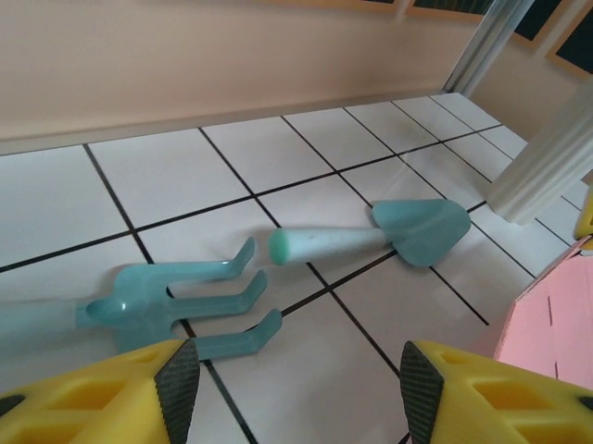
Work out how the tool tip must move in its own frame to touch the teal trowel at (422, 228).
Right by 11.2 cm, down by 7.7 cm, forward by 22.3 cm
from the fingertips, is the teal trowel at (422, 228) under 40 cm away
Yes
